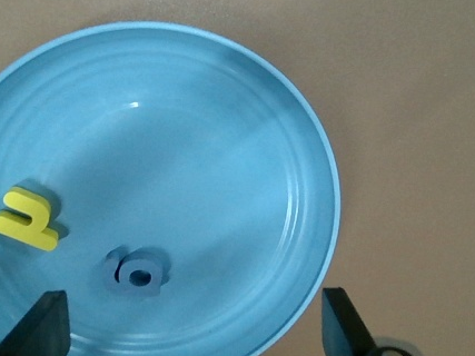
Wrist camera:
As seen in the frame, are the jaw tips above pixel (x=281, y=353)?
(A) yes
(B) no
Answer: (A)
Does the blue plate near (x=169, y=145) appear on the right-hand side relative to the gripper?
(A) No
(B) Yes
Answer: (A)
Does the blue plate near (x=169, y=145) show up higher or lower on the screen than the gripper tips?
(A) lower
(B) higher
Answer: (B)
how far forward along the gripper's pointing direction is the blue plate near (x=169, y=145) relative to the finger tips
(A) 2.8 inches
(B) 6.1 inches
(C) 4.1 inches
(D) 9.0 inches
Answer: (A)
